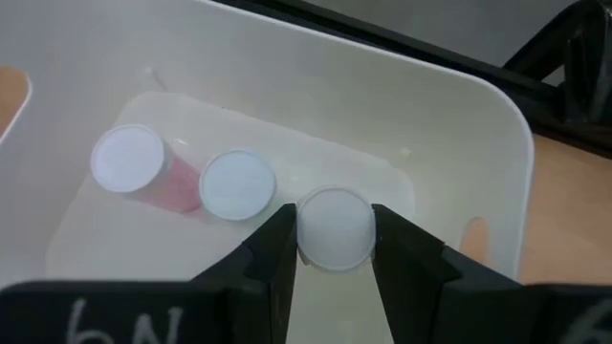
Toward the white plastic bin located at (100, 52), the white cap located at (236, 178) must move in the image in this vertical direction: up.
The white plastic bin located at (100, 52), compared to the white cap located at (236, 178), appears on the left side in the image.
